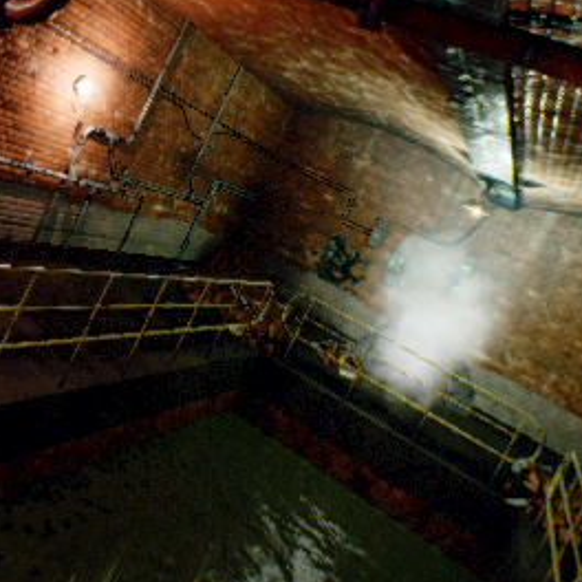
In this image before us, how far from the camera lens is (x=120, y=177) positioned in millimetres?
10243

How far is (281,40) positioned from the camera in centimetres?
980

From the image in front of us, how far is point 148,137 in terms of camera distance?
10.6 m

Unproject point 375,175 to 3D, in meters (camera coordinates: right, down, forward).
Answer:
(1.68, -2.46, 14.72)

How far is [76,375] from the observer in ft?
25.4

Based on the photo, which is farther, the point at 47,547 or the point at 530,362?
the point at 530,362

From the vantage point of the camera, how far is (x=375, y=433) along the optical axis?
12.4m

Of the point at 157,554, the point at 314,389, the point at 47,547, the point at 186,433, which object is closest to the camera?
the point at 47,547

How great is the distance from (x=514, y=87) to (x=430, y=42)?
3.73 feet

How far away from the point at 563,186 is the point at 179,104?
576 cm

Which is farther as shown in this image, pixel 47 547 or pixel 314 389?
pixel 314 389

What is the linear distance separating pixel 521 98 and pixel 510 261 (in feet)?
26.6

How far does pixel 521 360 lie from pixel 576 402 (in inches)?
42.8

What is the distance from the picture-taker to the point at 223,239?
1519cm

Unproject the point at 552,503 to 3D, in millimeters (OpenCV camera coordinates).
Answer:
(4063, 3265, 12735)

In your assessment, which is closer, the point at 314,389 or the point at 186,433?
the point at 186,433

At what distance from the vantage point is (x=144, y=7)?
8.85 meters

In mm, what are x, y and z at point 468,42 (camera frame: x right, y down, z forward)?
(1066, -1534, 4312)

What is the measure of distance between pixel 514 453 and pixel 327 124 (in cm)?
716

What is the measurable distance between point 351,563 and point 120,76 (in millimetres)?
8684

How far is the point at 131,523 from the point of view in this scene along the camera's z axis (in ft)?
37.5

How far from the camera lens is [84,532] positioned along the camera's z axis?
9.86m

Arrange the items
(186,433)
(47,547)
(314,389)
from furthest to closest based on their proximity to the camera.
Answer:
(314,389) → (186,433) → (47,547)
